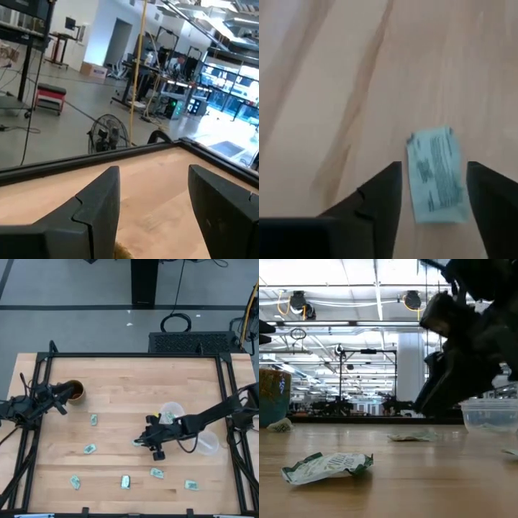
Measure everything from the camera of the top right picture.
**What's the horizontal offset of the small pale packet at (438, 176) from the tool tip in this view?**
0.6 cm right

